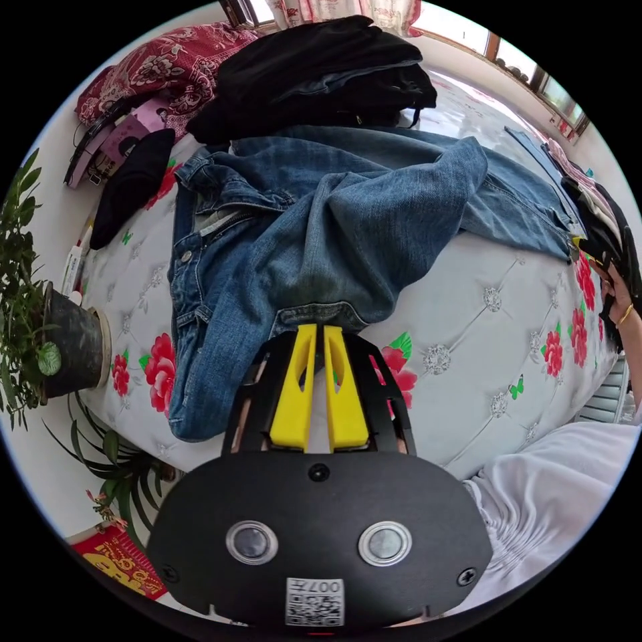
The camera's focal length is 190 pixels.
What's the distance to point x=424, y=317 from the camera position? 20.3 cm.
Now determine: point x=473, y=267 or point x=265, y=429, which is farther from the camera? Point x=473, y=267 lies farther out.
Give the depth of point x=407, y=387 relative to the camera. Looks like 19.7 cm.
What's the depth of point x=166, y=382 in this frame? 21.8 cm from the camera.
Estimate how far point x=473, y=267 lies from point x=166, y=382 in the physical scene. Roughly 47.5 cm in a straight line.
